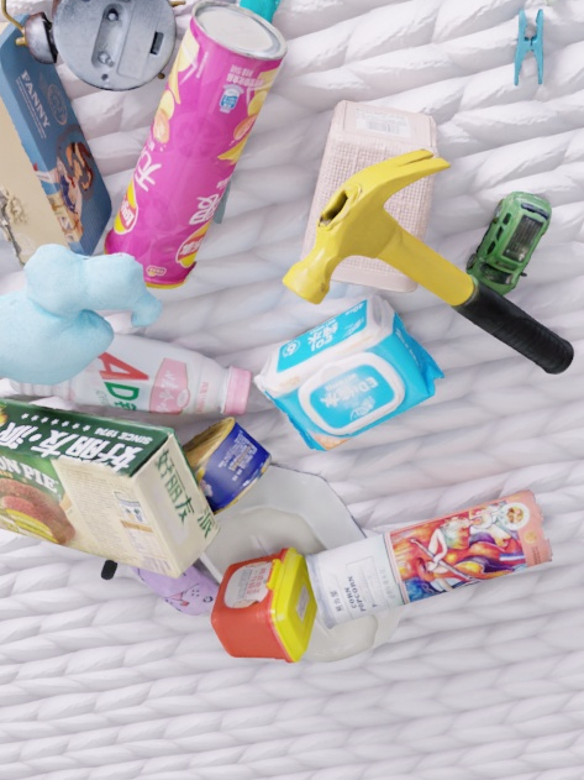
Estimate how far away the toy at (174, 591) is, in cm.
110.9
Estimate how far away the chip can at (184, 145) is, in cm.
82.6
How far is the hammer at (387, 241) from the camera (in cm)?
83.9
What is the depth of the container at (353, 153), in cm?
84.0
